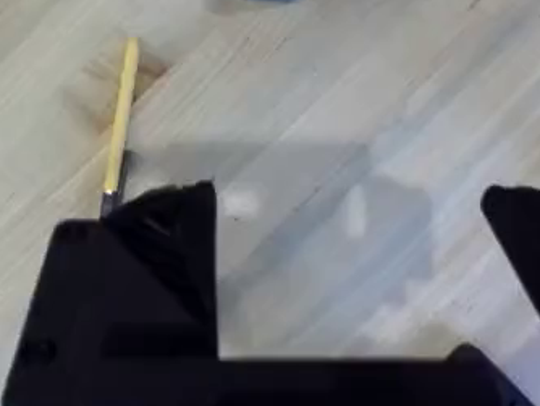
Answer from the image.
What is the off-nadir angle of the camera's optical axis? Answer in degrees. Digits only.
5
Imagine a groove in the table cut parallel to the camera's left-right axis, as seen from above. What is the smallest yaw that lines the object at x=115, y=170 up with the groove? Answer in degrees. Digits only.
82
